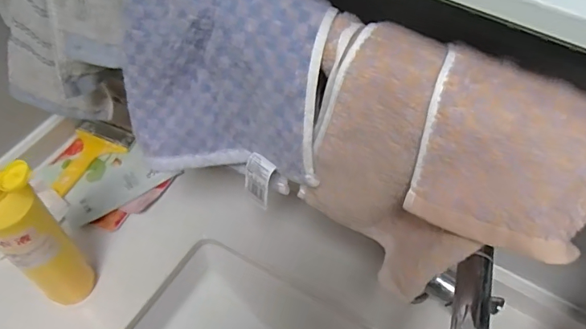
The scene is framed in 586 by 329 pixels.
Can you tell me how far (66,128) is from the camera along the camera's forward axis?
0.648m

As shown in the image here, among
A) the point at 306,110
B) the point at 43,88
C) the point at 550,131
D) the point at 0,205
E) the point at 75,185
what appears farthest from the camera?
the point at 75,185

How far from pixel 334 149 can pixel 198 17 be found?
0.138 metres

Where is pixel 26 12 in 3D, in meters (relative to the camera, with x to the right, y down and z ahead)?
(-0.248, -0.142, 0.419)

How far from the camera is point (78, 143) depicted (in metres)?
0.654

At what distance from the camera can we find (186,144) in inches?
15.84

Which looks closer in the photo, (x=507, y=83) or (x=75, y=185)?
(x=507, y=83)

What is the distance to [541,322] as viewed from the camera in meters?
0.527

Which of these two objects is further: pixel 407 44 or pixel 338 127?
pixel 338 127

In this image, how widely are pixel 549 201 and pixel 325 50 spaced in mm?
158

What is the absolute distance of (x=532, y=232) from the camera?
261mm

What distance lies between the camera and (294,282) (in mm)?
634

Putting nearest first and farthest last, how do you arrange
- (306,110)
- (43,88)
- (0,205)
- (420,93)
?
(420,93), (306,110), (0,205), (43,88)

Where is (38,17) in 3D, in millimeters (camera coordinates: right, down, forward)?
(-234, -135, 412)

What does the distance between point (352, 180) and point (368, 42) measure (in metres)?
0.110

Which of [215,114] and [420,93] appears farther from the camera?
[215,114]

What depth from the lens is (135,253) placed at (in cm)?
59.2

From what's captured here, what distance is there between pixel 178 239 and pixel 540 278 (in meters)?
0.439

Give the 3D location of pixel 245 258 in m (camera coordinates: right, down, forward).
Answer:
(-0.066, 0.129, 0.629)

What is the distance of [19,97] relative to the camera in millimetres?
486

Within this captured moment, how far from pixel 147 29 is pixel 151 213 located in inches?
12.21

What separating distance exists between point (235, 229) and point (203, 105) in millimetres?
272

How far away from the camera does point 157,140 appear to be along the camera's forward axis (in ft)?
1.331
